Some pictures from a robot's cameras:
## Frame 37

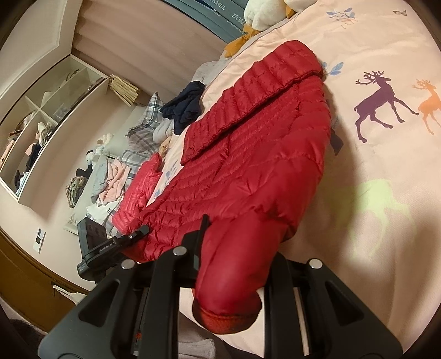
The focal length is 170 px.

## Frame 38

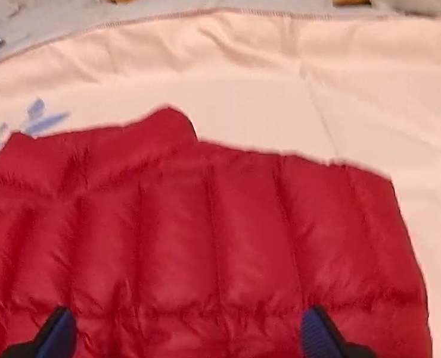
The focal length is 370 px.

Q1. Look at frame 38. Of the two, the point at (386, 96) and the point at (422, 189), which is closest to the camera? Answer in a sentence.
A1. It looks like the point at (422, 189) is nearer.

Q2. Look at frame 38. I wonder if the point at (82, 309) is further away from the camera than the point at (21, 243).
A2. No

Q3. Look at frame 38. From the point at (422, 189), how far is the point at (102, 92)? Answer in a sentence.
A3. It's about 15.4 inches.

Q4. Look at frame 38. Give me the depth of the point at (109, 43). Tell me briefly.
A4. About 18.3 inches.

